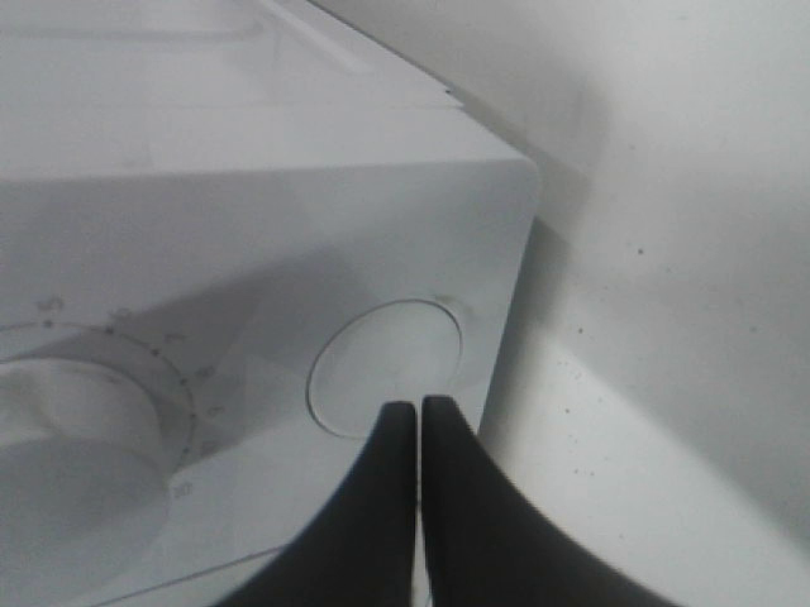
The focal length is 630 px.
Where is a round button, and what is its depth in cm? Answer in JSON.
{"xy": [398, 353], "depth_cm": 12.6}
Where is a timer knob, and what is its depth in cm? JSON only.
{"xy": [82, 460], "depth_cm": 8.8}
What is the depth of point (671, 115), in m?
0.12
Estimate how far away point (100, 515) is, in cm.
9.4
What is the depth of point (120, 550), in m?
0.10
